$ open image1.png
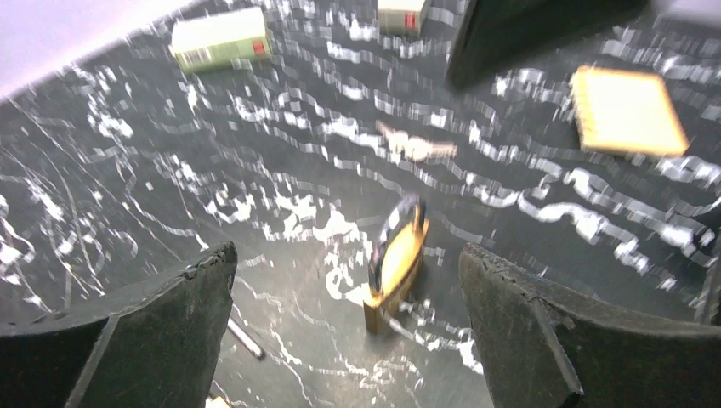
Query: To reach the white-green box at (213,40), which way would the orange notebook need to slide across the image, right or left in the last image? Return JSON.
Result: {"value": "left"}
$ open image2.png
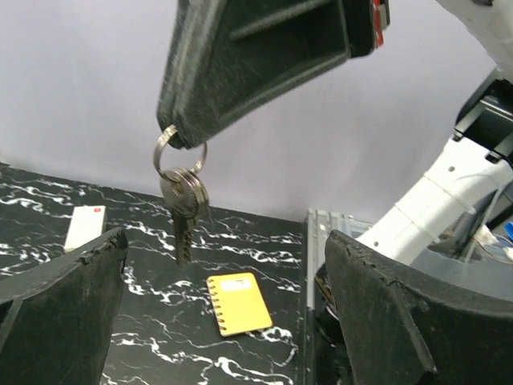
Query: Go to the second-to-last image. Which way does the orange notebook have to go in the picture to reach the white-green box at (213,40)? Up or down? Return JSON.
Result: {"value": "up"}
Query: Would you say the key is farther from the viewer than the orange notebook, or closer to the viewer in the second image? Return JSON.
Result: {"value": "closer"}
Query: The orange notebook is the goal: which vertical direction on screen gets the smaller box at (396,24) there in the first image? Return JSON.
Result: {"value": "down"}
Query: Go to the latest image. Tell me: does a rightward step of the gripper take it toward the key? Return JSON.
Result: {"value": false}
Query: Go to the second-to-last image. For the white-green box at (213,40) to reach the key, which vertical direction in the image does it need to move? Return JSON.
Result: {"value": "down"}
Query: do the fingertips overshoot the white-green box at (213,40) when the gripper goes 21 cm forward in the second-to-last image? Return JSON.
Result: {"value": false}
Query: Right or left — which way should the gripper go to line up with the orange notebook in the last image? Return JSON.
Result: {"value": "right"}
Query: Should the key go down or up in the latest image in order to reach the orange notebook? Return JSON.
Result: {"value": "down"}
